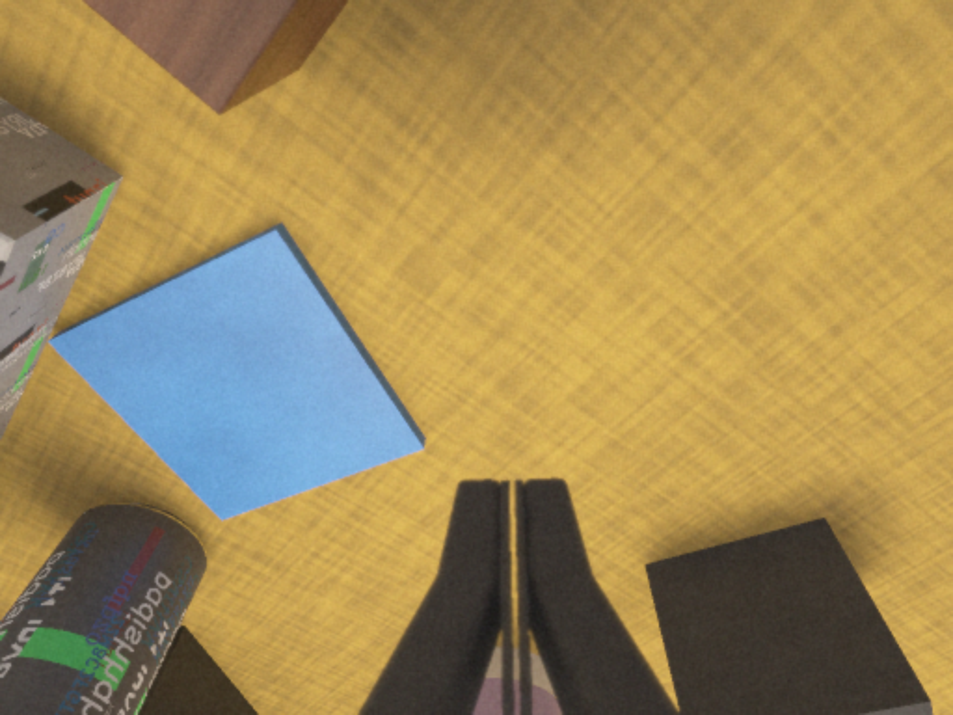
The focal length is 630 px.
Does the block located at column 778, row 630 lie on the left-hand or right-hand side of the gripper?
Right.
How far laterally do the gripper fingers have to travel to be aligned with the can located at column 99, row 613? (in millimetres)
130 millimetres to the left.
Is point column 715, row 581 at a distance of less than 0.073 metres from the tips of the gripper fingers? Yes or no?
No.
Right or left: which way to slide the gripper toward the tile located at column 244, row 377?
Left.
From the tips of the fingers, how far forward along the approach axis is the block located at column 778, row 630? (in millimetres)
57 millimetres.
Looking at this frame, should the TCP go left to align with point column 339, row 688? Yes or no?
Yes.
